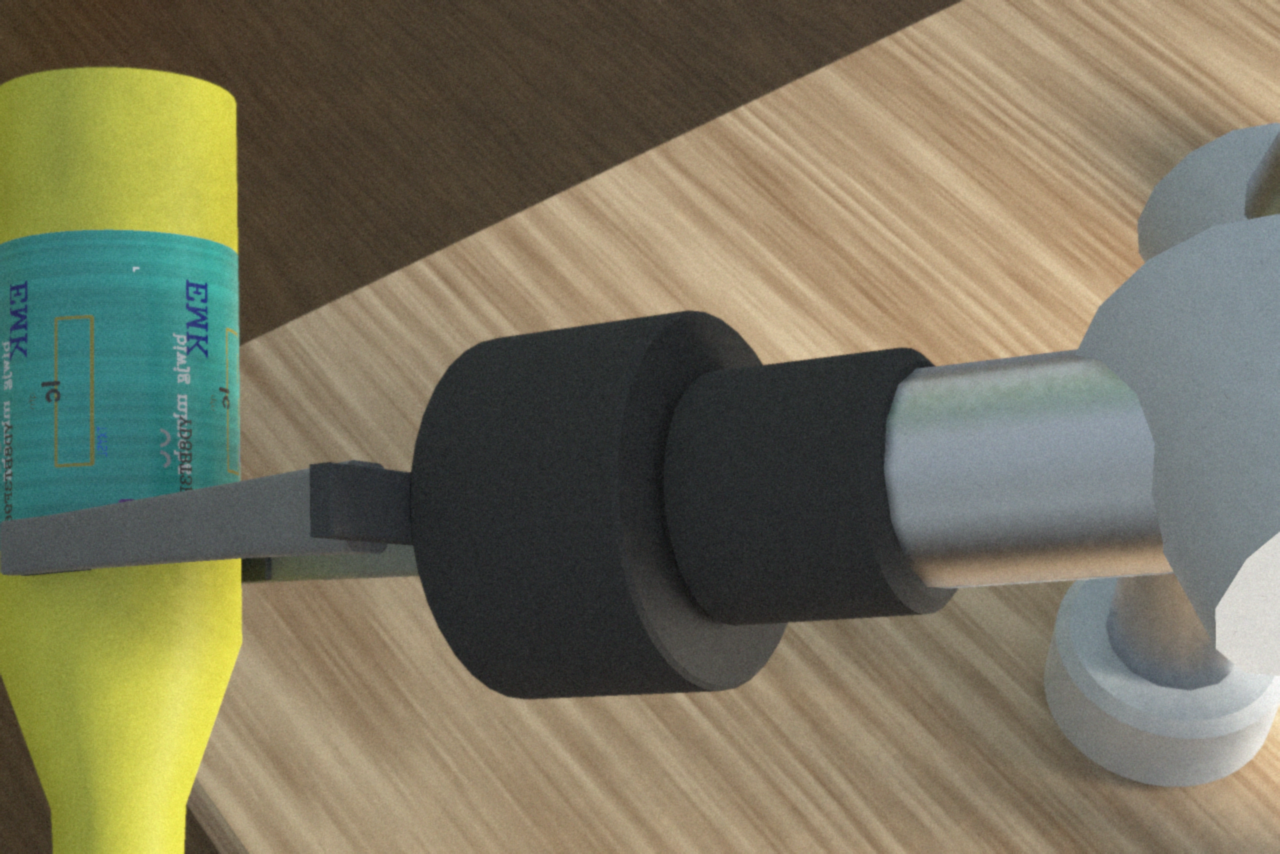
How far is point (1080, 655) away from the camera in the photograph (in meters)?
0.713

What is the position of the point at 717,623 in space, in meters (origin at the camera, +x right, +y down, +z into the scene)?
(0.016, 0.041, 0.464)

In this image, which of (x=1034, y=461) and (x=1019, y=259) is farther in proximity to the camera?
(x=1019, y=259)

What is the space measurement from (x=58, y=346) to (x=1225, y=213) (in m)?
0.298

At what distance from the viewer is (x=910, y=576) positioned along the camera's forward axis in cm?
43.0

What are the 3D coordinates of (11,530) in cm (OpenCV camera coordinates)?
(-14.6, 2.4, 52.3)

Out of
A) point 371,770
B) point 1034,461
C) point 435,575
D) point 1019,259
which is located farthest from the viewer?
point 1019,259

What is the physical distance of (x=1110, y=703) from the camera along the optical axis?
703 mm

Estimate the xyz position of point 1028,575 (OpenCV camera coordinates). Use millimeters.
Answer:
(73, 28, 424)

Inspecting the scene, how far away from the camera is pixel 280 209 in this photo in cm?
199.0

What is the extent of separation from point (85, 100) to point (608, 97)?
1574mm

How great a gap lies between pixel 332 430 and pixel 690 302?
148 mm

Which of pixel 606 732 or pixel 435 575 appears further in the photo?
pixel 606 732

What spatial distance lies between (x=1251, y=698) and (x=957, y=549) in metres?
0.315

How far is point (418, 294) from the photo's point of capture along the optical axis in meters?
0.870

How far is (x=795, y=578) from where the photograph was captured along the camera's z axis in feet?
1.432

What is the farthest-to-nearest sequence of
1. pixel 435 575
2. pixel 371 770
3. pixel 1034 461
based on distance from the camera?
pixel 371 770 → pixel 435 575 → pixel 1034 461

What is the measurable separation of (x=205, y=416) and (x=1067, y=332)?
414mm

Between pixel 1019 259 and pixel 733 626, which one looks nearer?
pixel 733 626

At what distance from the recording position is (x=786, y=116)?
942 mm

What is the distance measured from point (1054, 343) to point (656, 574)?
17.39 inches

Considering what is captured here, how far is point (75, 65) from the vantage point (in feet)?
6.962

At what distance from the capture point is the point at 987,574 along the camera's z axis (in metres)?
0.427
